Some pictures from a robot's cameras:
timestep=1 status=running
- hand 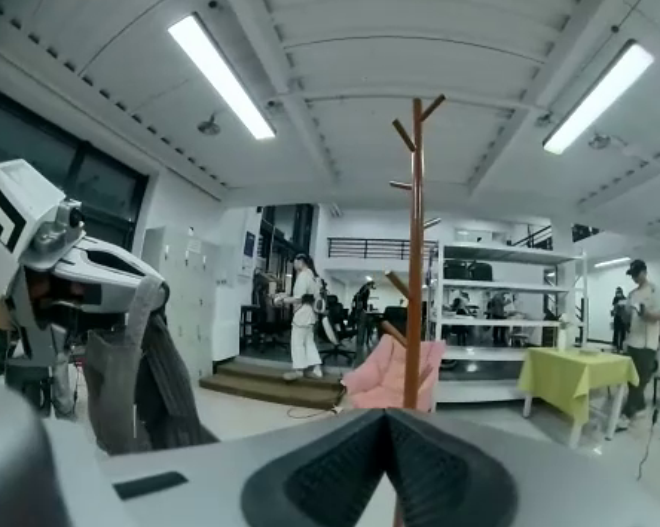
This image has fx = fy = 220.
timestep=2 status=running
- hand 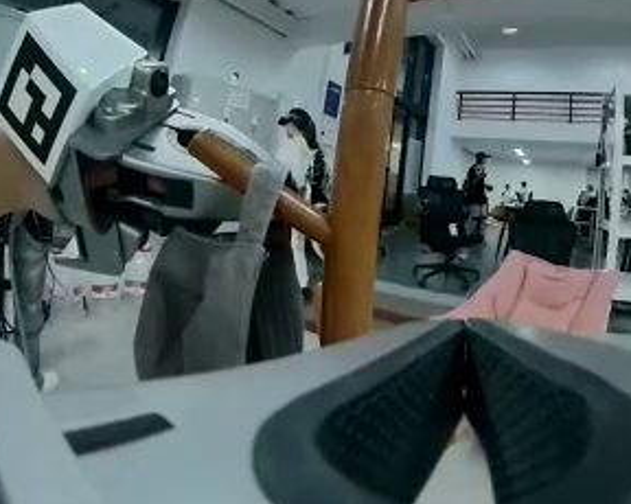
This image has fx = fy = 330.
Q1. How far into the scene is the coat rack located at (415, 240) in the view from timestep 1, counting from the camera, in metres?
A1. 0.47 m

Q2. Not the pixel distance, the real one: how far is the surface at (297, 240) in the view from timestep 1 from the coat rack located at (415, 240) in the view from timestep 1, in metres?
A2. 4.91 m

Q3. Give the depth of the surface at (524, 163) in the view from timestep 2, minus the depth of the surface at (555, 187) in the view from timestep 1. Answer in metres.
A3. 2.55 m

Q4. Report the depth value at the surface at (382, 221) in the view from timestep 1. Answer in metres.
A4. 5.58 m

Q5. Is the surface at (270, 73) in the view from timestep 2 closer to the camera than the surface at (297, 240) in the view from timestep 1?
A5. Yes

